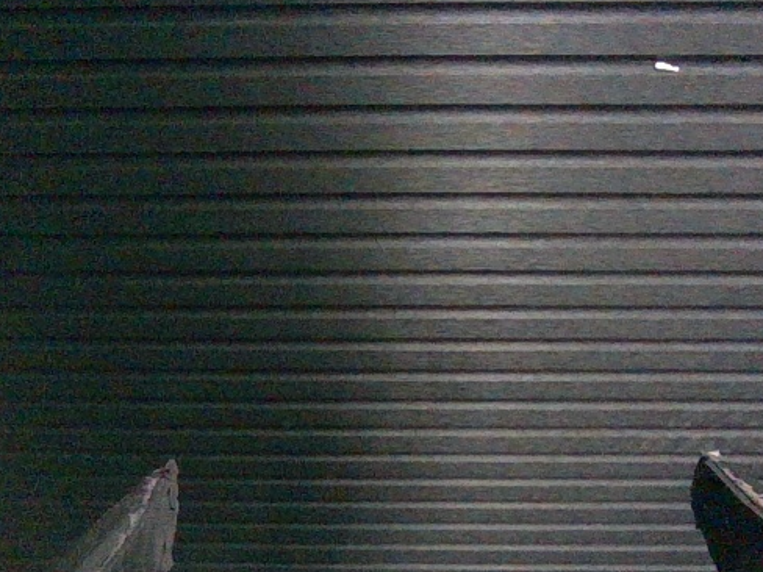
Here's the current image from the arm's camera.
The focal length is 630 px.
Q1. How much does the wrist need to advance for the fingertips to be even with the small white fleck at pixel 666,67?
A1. 0.262 m

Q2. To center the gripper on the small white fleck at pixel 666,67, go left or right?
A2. right

